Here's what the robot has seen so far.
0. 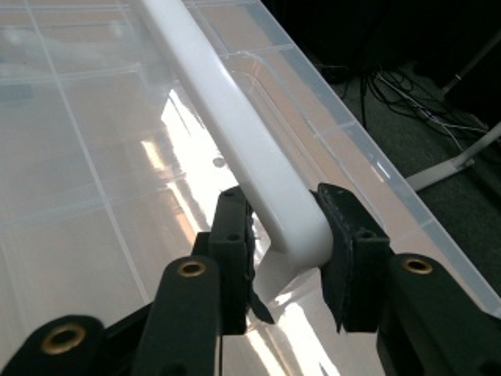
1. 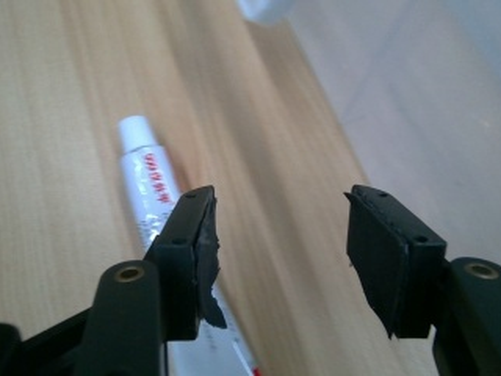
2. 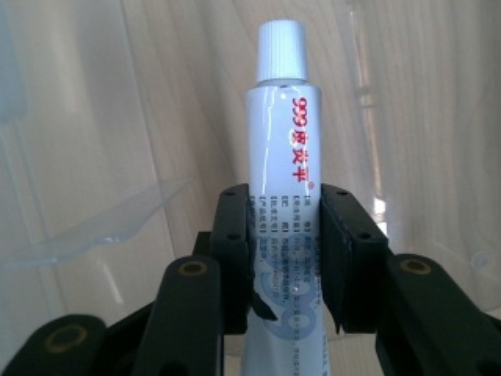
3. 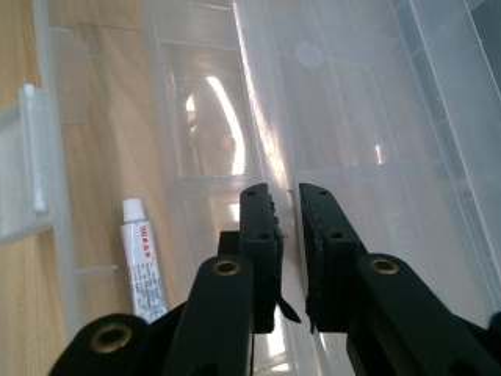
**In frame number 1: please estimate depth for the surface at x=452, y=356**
0.06 m

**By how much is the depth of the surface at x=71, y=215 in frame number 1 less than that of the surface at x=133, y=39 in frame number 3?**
0.15 m

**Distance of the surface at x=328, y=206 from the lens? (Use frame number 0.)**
0.10 m

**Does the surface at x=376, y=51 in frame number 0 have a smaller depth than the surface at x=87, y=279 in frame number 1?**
no

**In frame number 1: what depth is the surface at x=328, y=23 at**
0.19 m

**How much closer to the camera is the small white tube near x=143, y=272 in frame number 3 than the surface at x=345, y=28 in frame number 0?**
1.20 m

